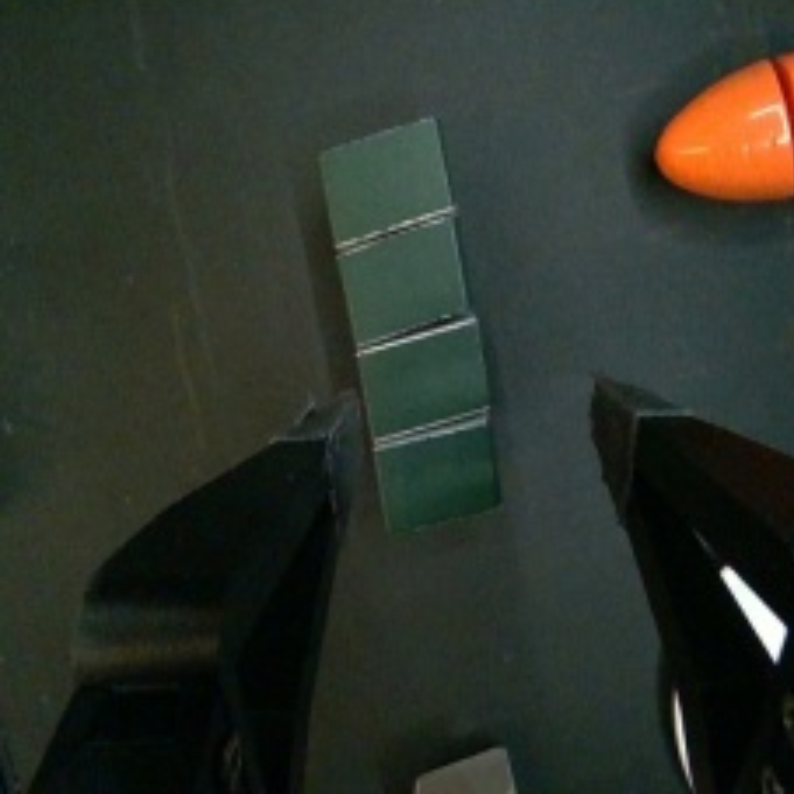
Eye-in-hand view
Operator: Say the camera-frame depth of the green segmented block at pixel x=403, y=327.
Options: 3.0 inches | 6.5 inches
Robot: 6.5 inches
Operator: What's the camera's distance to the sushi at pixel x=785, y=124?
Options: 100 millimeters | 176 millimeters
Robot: 176 millimeters
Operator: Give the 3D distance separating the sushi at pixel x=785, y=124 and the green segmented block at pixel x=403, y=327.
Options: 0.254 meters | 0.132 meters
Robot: 0.132 meters
